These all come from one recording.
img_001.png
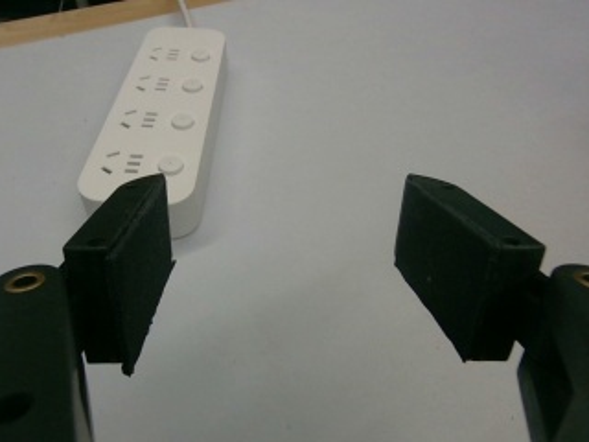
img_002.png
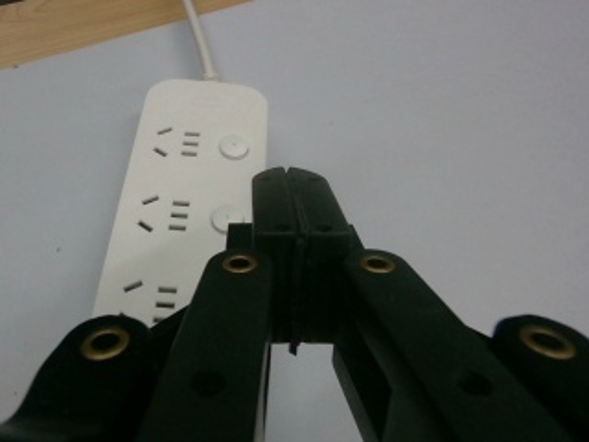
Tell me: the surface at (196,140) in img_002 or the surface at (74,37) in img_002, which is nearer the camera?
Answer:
surface at (196,140) in img_002
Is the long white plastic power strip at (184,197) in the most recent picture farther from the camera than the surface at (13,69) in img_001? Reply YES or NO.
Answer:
NO
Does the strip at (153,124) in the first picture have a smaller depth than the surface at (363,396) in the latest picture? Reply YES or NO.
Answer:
NO
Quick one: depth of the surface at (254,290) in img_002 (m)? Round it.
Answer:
0.07
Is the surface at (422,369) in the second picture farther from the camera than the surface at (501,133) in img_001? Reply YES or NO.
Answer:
NO
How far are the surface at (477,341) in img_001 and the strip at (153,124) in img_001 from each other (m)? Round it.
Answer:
0.23
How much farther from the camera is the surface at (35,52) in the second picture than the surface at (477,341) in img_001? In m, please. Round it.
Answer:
0.19
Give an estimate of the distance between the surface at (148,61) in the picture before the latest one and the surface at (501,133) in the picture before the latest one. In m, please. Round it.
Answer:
0.29
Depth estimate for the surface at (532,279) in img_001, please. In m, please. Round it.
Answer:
0.08
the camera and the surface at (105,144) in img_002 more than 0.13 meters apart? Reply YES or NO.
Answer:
YES
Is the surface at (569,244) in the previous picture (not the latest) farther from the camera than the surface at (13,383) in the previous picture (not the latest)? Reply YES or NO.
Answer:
YES
